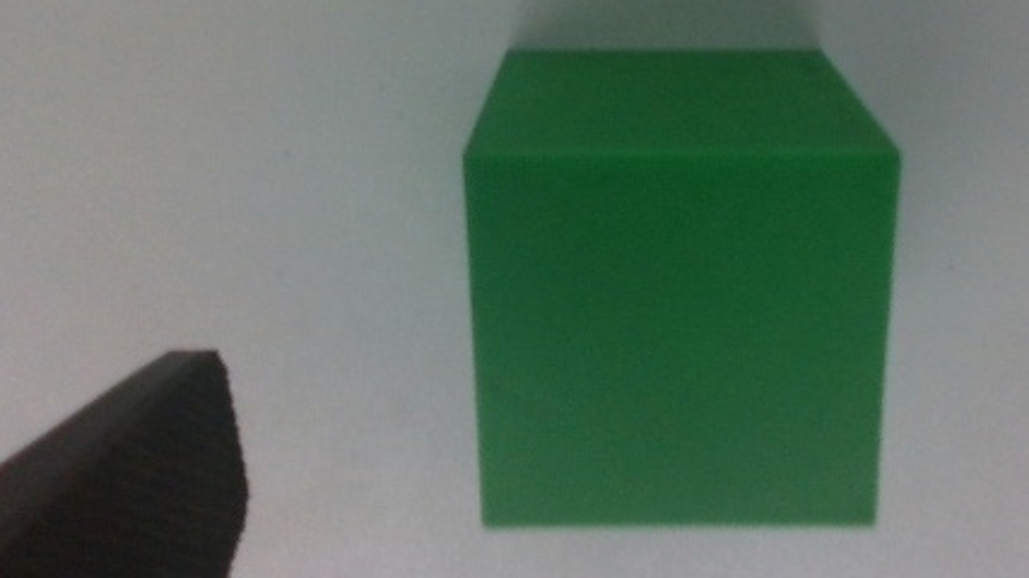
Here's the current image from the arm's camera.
Prompt: need width of the green cube
Response: 5.1 centimeters

